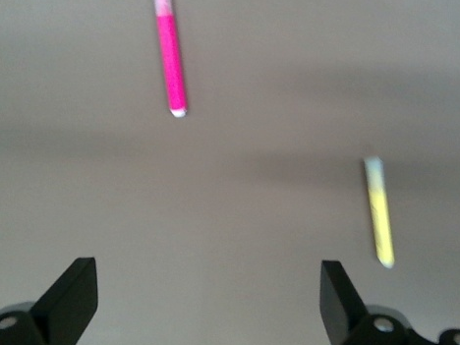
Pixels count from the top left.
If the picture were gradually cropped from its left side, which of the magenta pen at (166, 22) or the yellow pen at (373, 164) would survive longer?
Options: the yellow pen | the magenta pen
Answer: the yellow pen
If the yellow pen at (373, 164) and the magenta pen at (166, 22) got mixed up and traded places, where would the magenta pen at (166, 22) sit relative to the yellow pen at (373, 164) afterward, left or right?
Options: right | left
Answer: right
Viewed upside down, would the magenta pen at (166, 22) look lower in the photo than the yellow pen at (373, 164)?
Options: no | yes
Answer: yes
